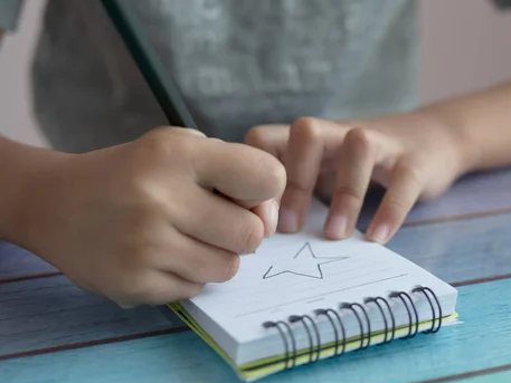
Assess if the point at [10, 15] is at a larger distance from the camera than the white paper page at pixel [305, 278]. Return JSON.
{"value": true}
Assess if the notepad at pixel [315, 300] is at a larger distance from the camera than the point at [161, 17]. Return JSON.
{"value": false}
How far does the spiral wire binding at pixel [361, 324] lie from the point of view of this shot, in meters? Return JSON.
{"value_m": 0.387}
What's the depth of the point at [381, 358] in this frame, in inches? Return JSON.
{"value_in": 15.3}
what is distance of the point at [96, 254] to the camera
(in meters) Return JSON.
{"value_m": 0.403}
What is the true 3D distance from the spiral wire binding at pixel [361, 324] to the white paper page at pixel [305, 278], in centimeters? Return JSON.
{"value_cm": 4.0}
